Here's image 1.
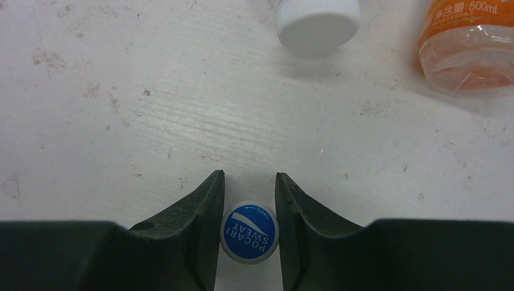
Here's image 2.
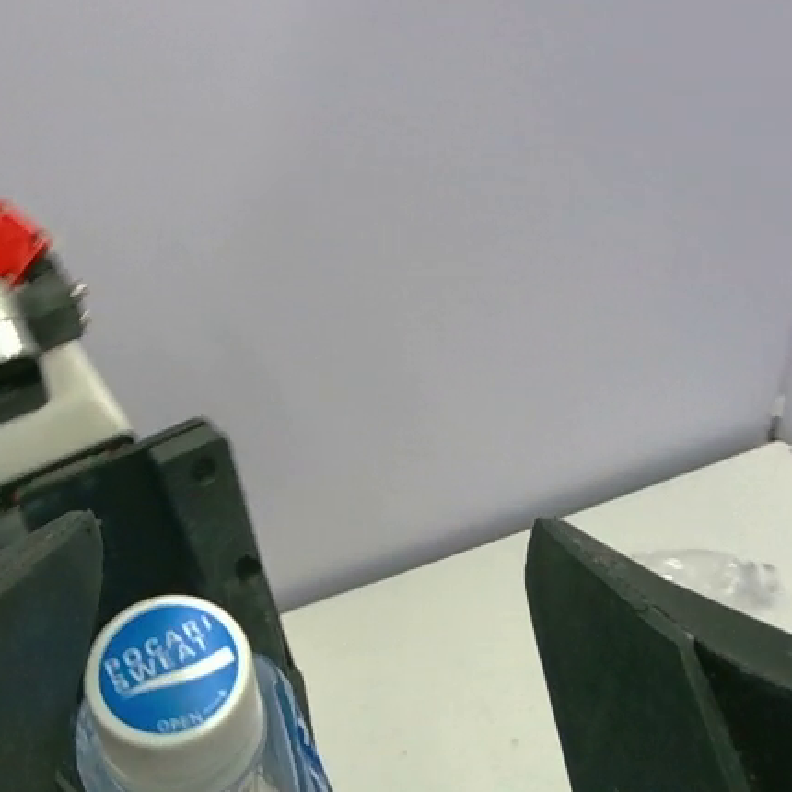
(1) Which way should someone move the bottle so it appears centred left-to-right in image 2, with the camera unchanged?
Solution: right
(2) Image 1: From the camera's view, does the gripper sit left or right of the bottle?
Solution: left
